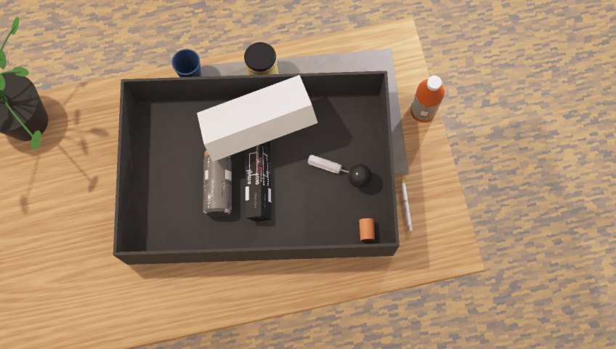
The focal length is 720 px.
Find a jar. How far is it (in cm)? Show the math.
Pixel: (217, 186)
Edge pixels: (217, 160), (217, 216)
Apparent size = 216 - 160 = 56 px
True size ≈ 12.6 cm
Distance = focal length × true size / apparent size = 720 × 12.6 / 56 = 162.0 cm
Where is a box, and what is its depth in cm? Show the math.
Pixel: (256, 118)
Edge pixels: (202, 138), (309, 98)
Apparent size = √((309 - 202)² + (138 - 98)²) = 114 px
True size ≈ 24.5 cm
Distance = focal length × true size / apparent size = 720 × 24.5 / 114 = 154.7 cm
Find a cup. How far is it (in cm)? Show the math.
Pixel: (187, 63)
Edge pixels: (171, 62), (200, 62)
Apparent size = 200 - 171 = 29 px
True size ≈ 6.9 cm
Distance = focal length × true size / apparent size = 720 × 6.9 / 29 = 171.3 cm
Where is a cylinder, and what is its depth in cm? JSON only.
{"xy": [367, 230], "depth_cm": 160.2}
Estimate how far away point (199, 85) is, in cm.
164.8
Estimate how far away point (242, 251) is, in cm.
151.3
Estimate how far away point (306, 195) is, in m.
1.659
